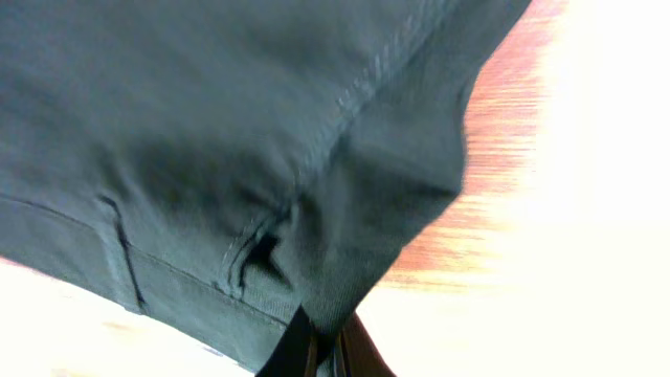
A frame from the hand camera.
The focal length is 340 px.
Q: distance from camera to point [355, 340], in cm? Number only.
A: 6.6
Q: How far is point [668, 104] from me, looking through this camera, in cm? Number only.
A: 7.9
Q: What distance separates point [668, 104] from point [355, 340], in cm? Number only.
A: 9.1
